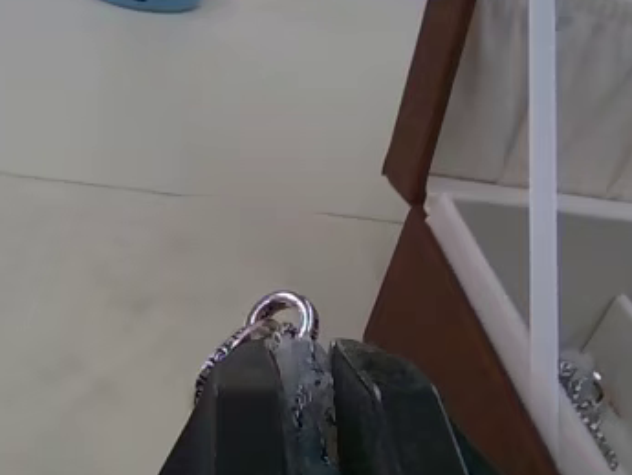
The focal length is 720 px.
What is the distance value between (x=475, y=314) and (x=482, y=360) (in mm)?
13

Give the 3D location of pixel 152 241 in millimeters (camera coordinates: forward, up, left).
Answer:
(263, -1, 60)

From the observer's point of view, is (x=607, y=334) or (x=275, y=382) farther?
(x=607, y=334)

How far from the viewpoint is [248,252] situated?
270 millimetres

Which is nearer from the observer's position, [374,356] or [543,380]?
[374,356]

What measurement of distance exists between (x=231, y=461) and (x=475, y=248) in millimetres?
129

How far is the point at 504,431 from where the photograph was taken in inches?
5.86

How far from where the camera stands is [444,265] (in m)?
0.19

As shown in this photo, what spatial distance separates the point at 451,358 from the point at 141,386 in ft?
0.28

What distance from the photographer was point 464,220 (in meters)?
0.21

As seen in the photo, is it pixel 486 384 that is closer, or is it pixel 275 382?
pixel 275 382

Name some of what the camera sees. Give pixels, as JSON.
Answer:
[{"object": "silver chain", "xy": [281, 318]}]

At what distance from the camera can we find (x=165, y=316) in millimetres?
229

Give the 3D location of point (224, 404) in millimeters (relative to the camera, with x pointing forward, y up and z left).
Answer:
(73, -17, 9)

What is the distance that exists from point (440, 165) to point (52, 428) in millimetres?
135

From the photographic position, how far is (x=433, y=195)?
0.21 metres

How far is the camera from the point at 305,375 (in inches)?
3.55

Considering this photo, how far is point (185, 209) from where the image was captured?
28.6 cm
